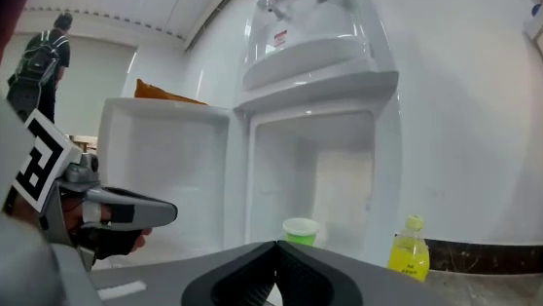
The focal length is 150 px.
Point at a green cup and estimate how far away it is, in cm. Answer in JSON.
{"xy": [301, 230], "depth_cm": 27.2}
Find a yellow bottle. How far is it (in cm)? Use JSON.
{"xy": [402, 260], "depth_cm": 17.4}
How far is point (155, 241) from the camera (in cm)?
25.0
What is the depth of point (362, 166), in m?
0.328
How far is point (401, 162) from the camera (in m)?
0.157
